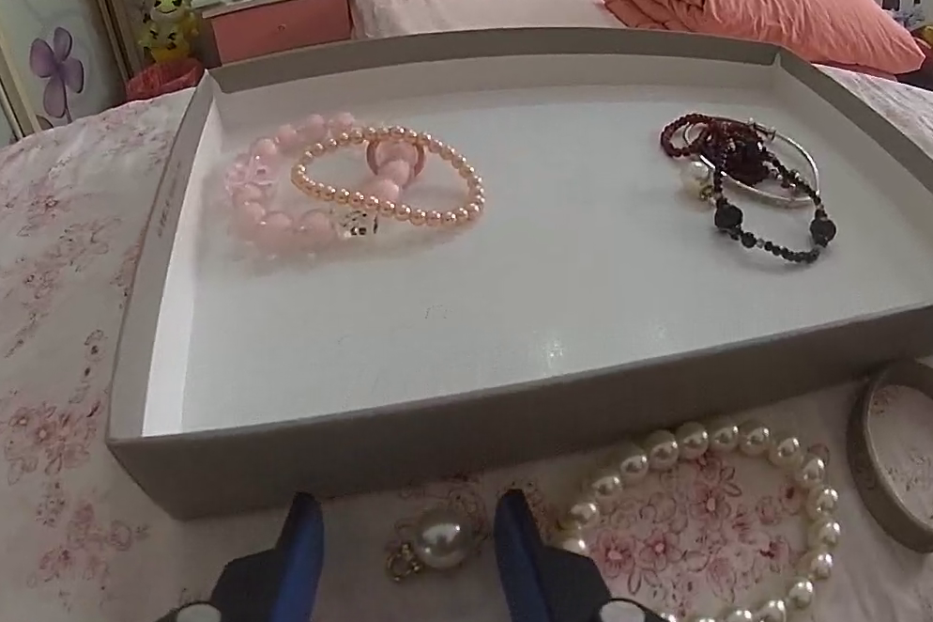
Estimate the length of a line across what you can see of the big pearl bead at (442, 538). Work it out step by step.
True size ≈ 1.3 cm
Opposite edges: (412, 538), (474, 538)
Size in pixels = 474 - 412 = 62 px
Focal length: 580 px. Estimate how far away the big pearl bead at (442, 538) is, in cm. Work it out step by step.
Depth = focal length · true size / size in pixels = 580 · 1.3 / 62 = 12.2 cm
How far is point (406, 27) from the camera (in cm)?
116.8
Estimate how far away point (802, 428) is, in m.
0.135
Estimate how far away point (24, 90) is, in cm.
110.1
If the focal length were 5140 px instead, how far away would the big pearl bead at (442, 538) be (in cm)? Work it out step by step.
Depth = focal length · true size / size in pixels = 5140 · 1.3 / 62 = 107.8 cm
